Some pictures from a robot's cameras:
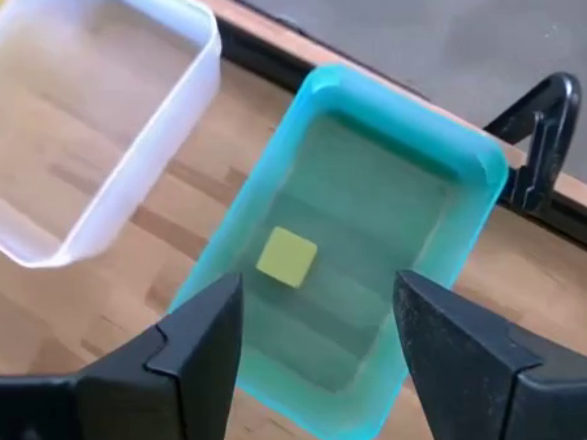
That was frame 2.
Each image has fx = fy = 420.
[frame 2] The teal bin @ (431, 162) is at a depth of 298 millimetres.
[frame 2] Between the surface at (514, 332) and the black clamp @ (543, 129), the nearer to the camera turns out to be the surface at (514, 332).
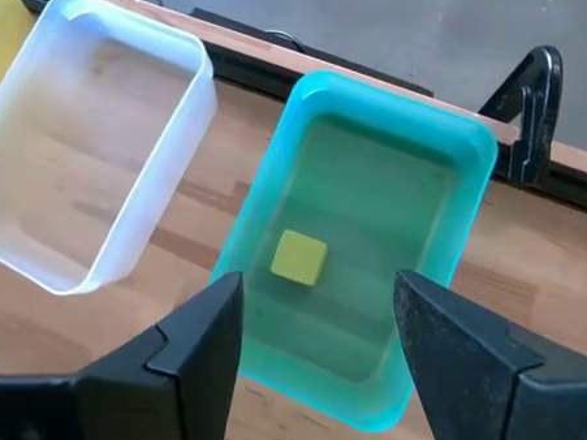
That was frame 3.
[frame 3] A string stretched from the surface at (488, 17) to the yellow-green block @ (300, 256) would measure 1128 millimetres.
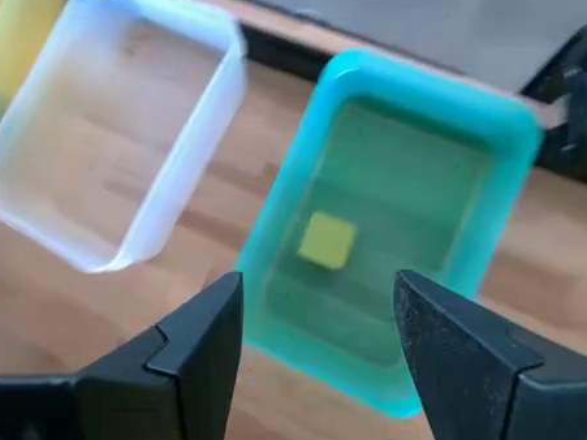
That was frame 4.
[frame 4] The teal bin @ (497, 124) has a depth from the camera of 264 millimetres.
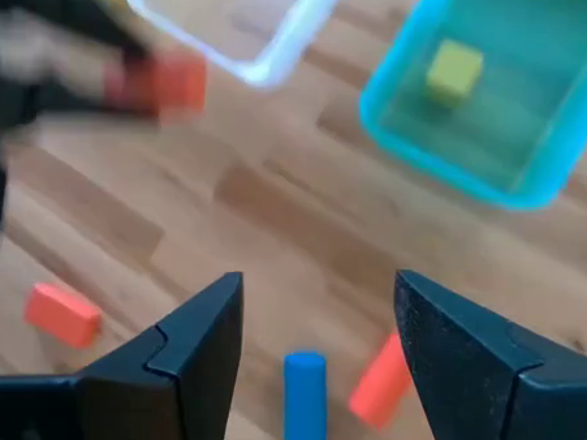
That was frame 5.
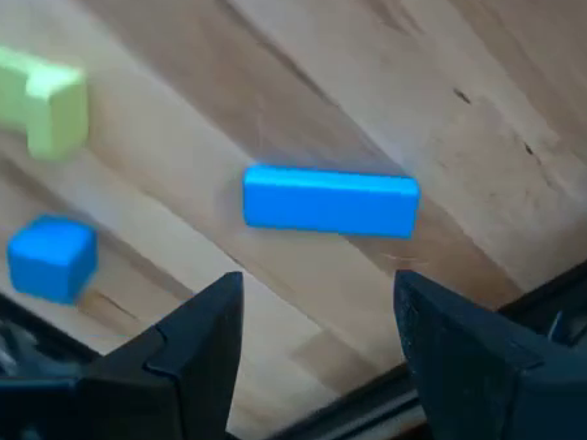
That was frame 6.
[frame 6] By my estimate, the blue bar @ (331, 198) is 185 millimetres from the camera.
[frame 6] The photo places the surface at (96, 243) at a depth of 233 millimetres.
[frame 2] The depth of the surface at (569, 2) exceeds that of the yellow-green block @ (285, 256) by 944 millimetres.
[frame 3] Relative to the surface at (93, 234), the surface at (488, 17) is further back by 783 millimetres.
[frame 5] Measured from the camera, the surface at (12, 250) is 377 millimetres away.
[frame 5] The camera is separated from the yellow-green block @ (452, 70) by 292 millimetres.
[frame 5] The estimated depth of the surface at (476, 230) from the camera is 318 millimetres.
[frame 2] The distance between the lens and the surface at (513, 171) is 288 millimetres.
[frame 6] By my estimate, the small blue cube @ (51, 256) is 201 millimetres from the camera.
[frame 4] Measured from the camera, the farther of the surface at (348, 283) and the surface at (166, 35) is the surface at (166, 35).
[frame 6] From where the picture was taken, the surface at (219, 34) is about 170 millimetres away.
